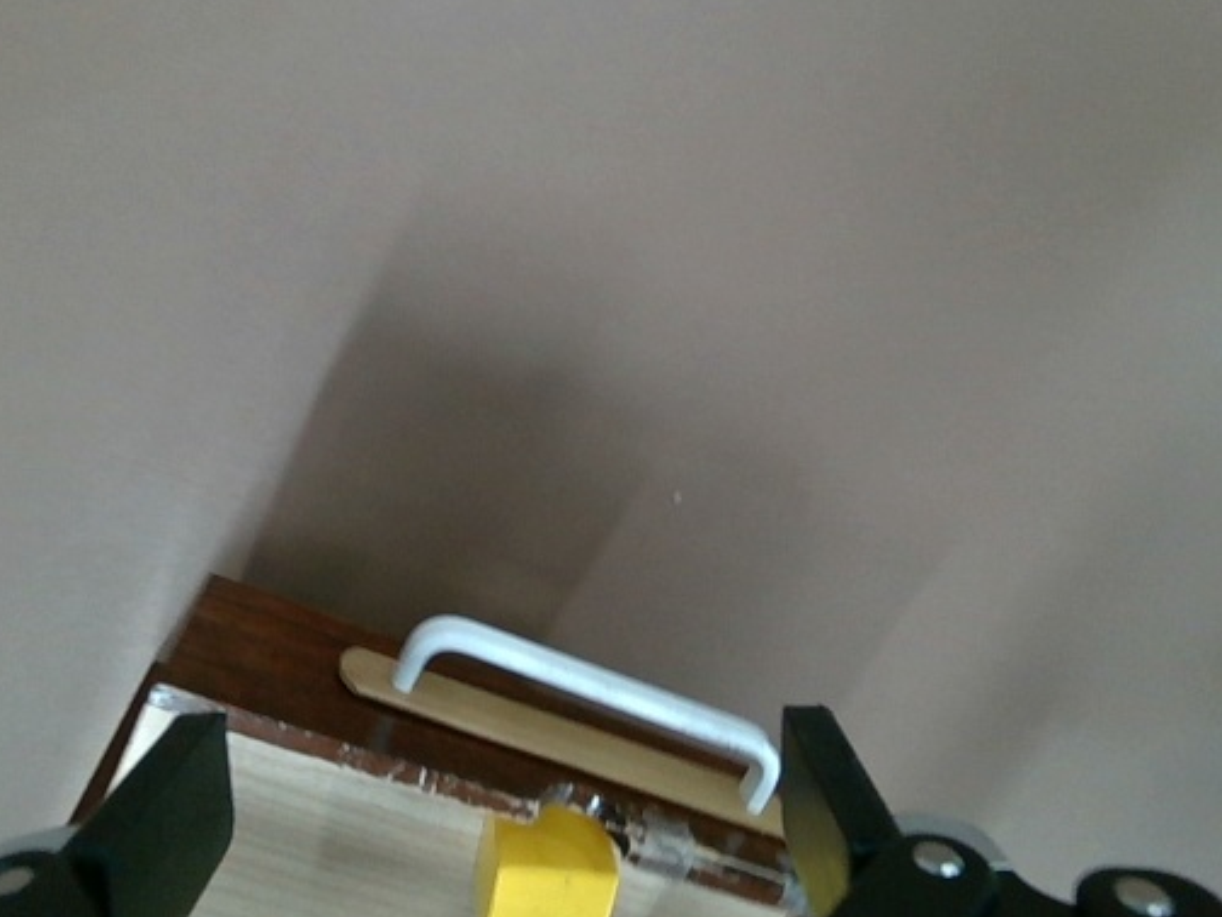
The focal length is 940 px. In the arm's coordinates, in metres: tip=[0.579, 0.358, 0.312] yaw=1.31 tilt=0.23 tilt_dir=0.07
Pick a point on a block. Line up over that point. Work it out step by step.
Block: at (554, 891)
Spot straight below the gripper: (492, 299)
Error right in the image ~ 0.015 m
Error up in the image ~ -0.197 m
Image right, in the arm's axes = (cos(yaw), sin(yaw)) = (cos(1.31), sin(1.31)) = (0.258, 0.966)
Image up, in the arm's axes = (-sin(yaw), cos(yaw)) = (-0.966, 0.258)
Move = error right * image right + error up * image up = 0.015 * (0.258, 0.966) + (-0.197) * (-0.966, 0.258) = (0.194, -0.036) m
Goal = tip + move = (0.579, 0.358) + (0.194, -0.036) = (0.773, 0.322) m
Distance to move = sqrt(0.194**2 + (-0.036)**2) = 0.197 m
Lined up before the move (within 0.02 m)? 0.197 >= 0.02, so no
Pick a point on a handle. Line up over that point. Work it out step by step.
Handle: at (590, 685)
Spot straight below the gripper: (492, 299)
Error right in the image ~ 0.031 m
Error up in the image ~ -0.118 m
Image right, in the arm's axes = (cos(yaw), sin(yaw)) = (cos(1.31), sin(1.31)) = (0.258, 0.966)
Image up, in the arm's axes = (-sin(yaw), cos(yaw)) = (-0.966, 0.258)
Move = error right * image right + error up * image up = 0.031 * (0.258, 0.966) + (-0.118) * (-0.966, 0.258) = (0.122, 0.000) m
Goal = tip + move = (0.579, 0.358) + (0.122, 0.000) = (0.701, 0.358) m
Distance to move = sqrt(0.122**2 + 0.000**2) = 0.122 m
Lined up before the move (within 0.02 m)? 0.122 >= 0.02, so no
